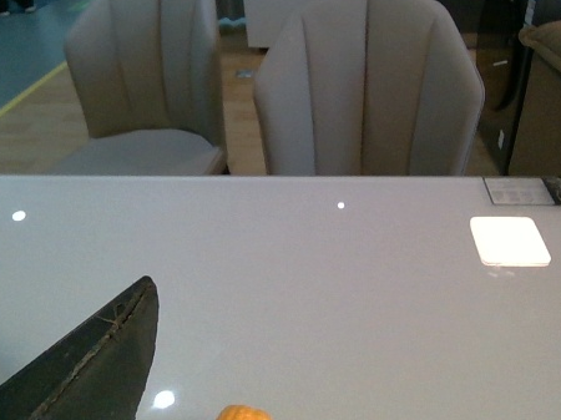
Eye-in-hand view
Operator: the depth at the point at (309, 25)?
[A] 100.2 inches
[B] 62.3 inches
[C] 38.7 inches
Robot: [C]
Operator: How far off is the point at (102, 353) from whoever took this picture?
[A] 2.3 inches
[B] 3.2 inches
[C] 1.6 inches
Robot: [B]
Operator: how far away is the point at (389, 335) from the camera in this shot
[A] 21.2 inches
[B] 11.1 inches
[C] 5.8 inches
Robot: [A]
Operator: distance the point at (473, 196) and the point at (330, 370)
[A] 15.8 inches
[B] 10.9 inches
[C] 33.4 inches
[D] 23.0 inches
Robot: [A]
